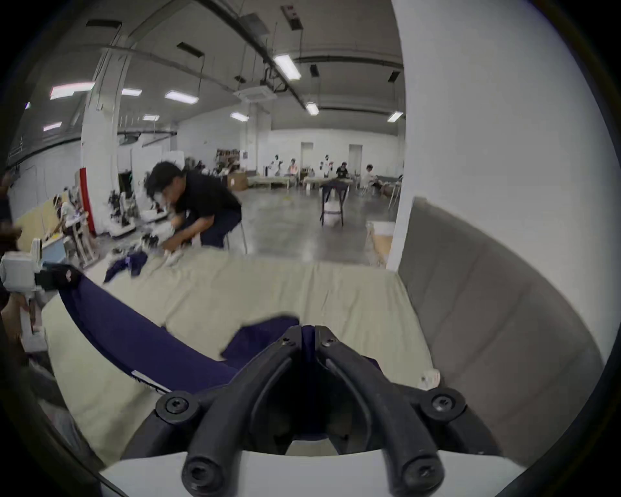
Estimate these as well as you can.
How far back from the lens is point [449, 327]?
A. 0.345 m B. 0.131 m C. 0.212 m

A

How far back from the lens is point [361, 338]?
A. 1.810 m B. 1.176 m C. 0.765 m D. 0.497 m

D

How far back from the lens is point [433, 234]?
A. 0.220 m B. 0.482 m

B

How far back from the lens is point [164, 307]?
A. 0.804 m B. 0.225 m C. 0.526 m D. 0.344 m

C

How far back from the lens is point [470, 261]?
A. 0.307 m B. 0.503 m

A

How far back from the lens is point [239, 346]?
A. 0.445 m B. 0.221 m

A

